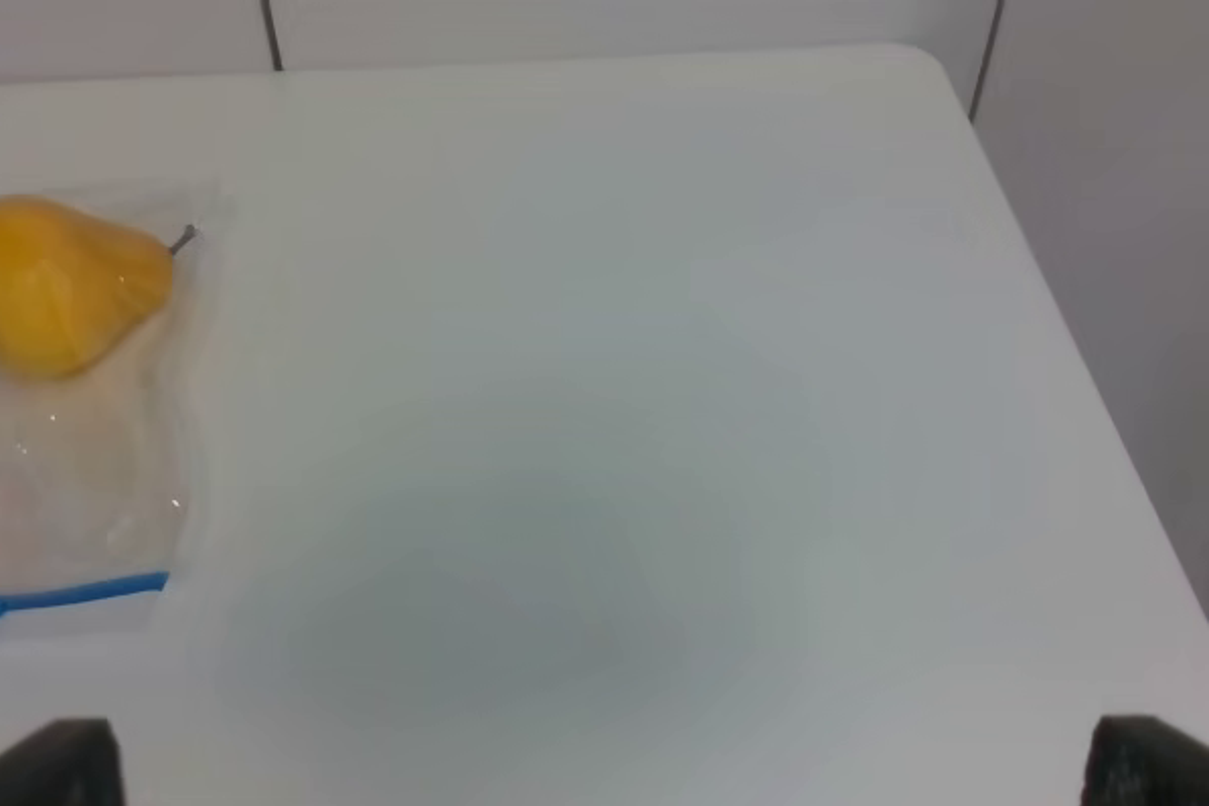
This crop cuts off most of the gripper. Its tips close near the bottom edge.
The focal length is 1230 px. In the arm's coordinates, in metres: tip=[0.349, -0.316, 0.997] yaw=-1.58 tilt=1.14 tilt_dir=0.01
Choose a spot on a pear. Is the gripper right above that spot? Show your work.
Pear: pixel (57, 282)
Where the gripper would land: below the picture
Gap right in the picture ≈ -0.186 m
Gap up in the picture ≈ 0.313 m
Picture right, in the arm's axes = (cos(yaw), sin(yaw)) = (cos(-1.58), sin(-1.58)) = (-0.009, -1.000)
Picture up, in the arm's axes = (-sin(yaw), cos(yaw)) = (1.000, -0.009)
Move = gap right · picture right + gap up · picture up = -0.186 · (-0.009, -1.000) + 0.313 · (1.000, -0.009) = (0.315, 0.183) m
Goal = tip + move = (0.349, -0.316) + (0.315, 0.183) = (0.664, -0.133) m
Length of the move = √(0.315² + 0.183²) = 0.364 m
Lined up (within 0.02 m)? 0.364 ≥ 0.02, so no
